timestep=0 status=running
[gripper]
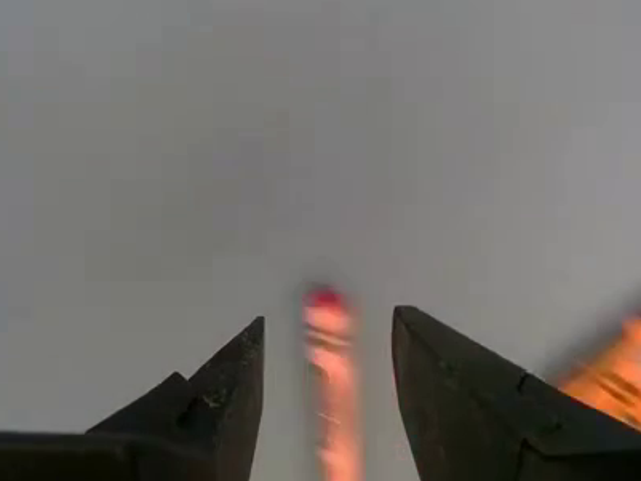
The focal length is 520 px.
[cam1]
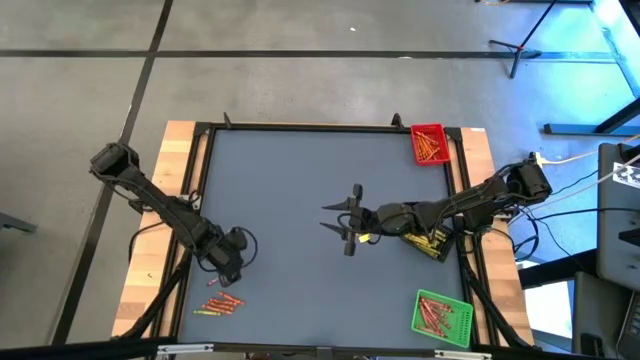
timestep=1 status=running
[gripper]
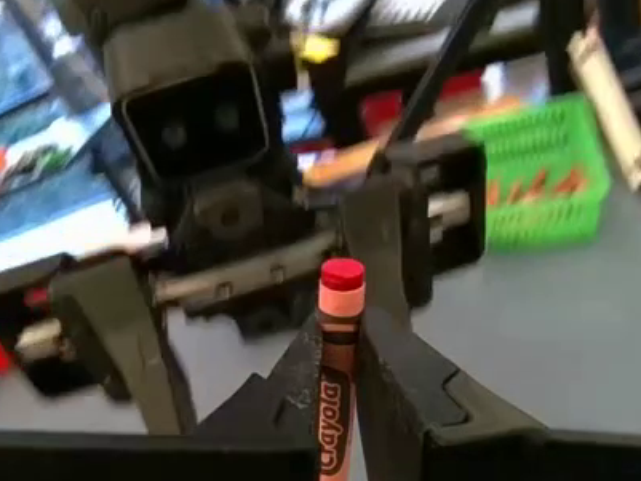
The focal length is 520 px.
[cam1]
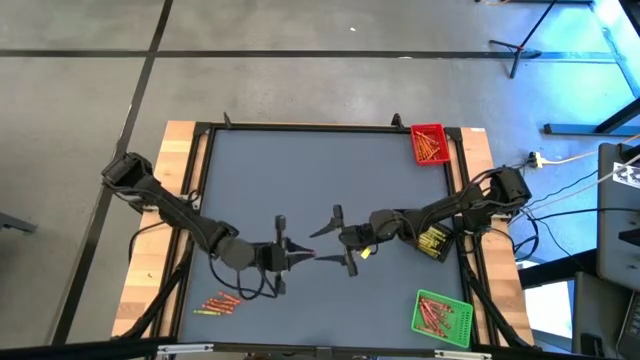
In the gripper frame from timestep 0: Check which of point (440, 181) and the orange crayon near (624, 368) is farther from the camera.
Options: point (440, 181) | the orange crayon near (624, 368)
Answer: the orange crayon near (624, 368)
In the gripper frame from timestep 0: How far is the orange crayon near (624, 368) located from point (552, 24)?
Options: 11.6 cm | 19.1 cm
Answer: 11.6 cm
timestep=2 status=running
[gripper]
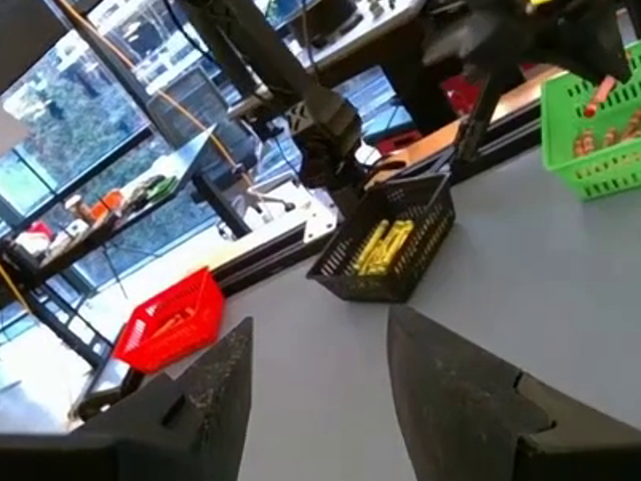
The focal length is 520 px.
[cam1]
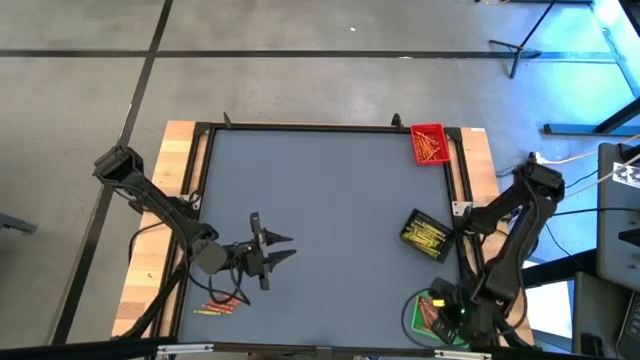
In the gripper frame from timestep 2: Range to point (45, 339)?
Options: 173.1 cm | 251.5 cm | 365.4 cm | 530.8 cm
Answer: 365.4 cm
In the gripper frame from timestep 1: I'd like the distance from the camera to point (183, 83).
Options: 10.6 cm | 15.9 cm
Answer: 15.9 cm
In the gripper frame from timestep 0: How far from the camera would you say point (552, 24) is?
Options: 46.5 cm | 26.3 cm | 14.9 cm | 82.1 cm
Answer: 14.9 cm
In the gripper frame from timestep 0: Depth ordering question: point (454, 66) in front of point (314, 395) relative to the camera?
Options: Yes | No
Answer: Yes
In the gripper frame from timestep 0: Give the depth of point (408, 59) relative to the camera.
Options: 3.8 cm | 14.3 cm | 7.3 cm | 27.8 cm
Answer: 14.3 cm
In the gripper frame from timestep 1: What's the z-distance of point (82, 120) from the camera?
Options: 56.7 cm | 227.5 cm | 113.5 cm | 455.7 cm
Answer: 227.5 cm
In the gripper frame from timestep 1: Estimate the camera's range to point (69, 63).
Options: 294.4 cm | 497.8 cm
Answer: 294.4 cm
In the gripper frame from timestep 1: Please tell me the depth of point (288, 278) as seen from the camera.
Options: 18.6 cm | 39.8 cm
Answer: 18.6 cm
